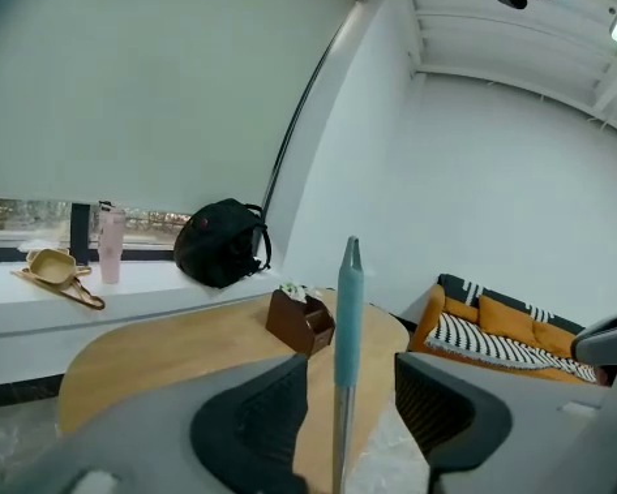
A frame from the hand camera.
Depth estimate for the black bag at pixel (219,244), please. Give it in millimetres. Answer in JSON. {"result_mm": 735}
Report the depth difference of the spot at (484,330) with respect to the spot at (217,241). Give it in millimetres. Answer in JSON. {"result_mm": 185}
dist the spot at (241,322) to the spot at (483,236)? Give it in millimetres. Answer in JSON. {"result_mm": 1830}
So how much further back is the spot at (377,219) than the spot at (241,322), then? Give it in millimetres. Answer in JSON. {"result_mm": 1317}
Which is farther away in this picture, the spot at (483,236) or the spot at (416,159)? Answer in JSON. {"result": "spot at (416,159)"}
What's the 3D distance the black bag at pixel (219,244) to the spot at (377,219)? Give it in millimetres. Answer in JSON. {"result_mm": 1501}
distance camera the spot at (448,254)
Give it in millimetres. Answer in JSON. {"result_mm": 1442}
